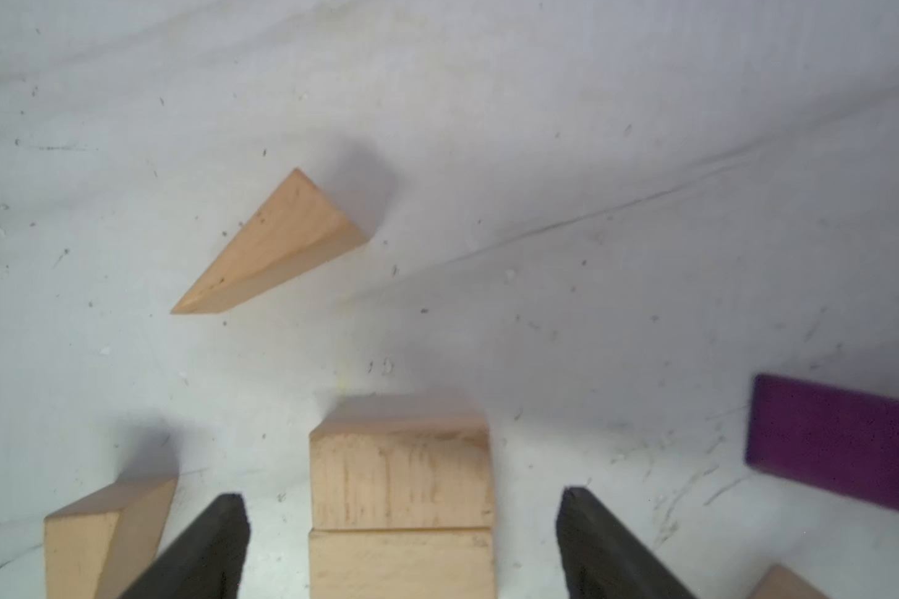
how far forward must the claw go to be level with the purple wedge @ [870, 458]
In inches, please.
About 1.0 inches along the axis.

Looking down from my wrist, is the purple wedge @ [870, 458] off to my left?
No.

